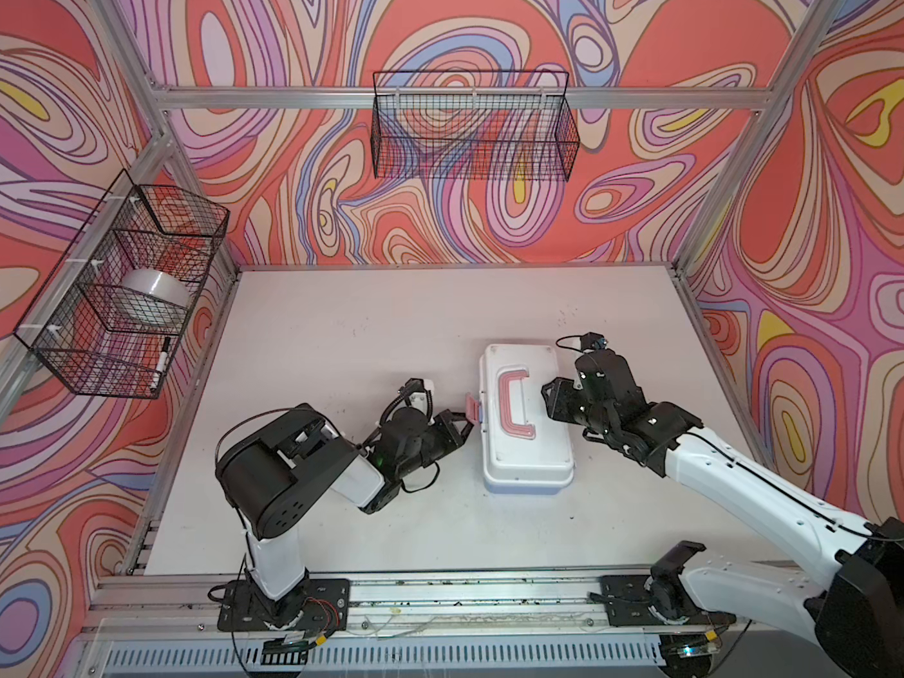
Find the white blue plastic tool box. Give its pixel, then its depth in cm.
(526, 450), 79.0 cm
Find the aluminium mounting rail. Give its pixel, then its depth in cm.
(541, 605), 75.8 cm
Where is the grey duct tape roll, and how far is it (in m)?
(165, 286), 0.751 m
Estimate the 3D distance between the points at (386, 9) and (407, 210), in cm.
42.9
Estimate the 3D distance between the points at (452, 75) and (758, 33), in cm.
55.3
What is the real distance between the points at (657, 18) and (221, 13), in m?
0.777
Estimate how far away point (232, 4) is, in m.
0.820
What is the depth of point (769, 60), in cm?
88.5
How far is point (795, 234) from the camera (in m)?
0.886
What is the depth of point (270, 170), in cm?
106.6
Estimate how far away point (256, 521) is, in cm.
47.5
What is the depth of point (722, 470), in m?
0.513
